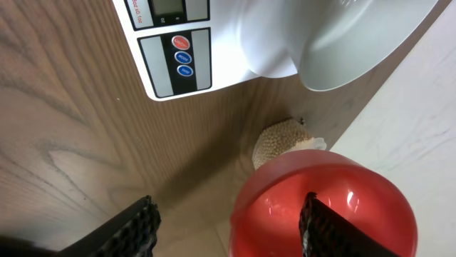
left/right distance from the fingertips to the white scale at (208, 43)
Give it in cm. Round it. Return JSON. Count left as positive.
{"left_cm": 2}

